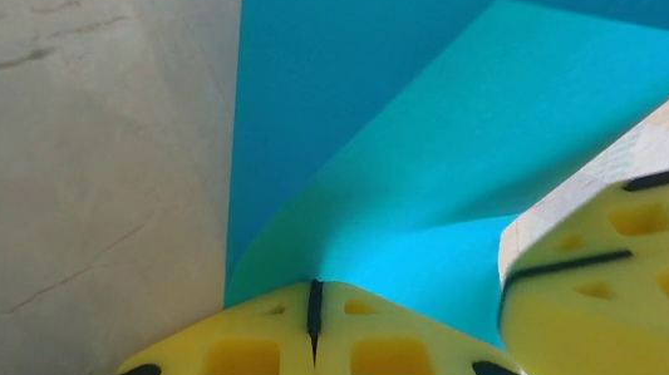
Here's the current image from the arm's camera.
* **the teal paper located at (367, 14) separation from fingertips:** 57 mm
